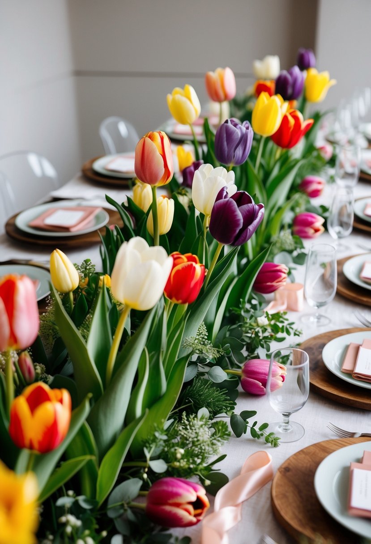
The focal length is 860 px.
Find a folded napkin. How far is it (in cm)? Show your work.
Pixel: (65, 218)
Endpoints: (28, 224), (101, 209)
Span in the image = sqrt((101 - 28)**2 + (224 - 209)**2) = 75 px
Physical span ~ 18.3 cm
Distance = focal length * physical span / span in the image = 860 * 18.3 / 75 = 209.8 cm
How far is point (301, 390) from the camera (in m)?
1.318
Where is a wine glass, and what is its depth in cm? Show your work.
Pixel: (288, 390)
Endpoints: (286, 441), (289, 347)
Span in the image = sqrt((289 - 286)**2 + (441 - 347)**2) = 94 px
Physical span ~ 14.5 cm
Distance = focal length * physical span / span in the image = 860 * 14.5 / 94 = 132.7 cm
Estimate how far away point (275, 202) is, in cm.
197.3
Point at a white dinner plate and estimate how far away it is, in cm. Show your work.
Pixel: (59, 203)
Endpoints: (15, 219), (108, 218)
Span in the image = sqrt((108 - 15)**2 + (219 - 218)**2) = 93 px
Physical span ~ 23.1 cm
Distance = focal length * physical span / span in the image = 860 * 23.1 / 93 = 213.6 cm
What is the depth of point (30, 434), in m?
1.049
